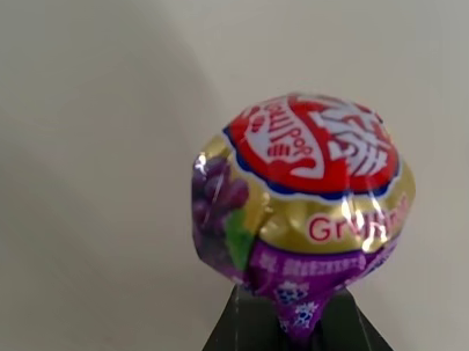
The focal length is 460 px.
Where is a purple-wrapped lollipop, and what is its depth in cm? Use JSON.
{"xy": [297, 203], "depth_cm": 6.0}
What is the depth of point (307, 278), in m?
0.06
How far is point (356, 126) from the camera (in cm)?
6.5
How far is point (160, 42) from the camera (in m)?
0.10
